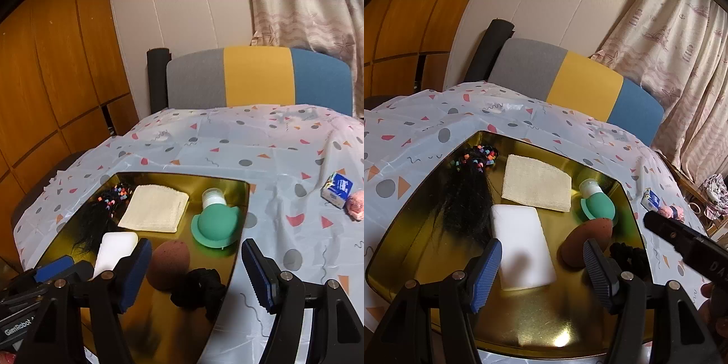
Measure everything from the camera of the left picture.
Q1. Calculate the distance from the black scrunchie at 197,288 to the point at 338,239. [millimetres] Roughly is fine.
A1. About 230 mm

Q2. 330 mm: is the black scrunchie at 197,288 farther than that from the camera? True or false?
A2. False

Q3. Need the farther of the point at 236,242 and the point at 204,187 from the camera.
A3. The point at 204,187

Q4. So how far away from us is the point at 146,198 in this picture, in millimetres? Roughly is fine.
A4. About 293 mm

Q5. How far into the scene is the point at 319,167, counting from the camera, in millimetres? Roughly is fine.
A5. About 307 mm

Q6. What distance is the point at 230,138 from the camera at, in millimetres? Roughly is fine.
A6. About 516 mm

